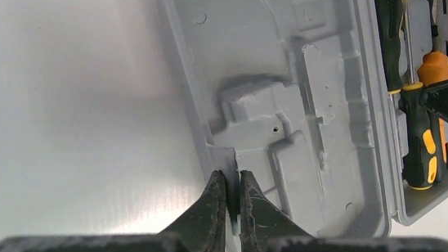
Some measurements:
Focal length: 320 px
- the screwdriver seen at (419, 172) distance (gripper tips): 17 cm
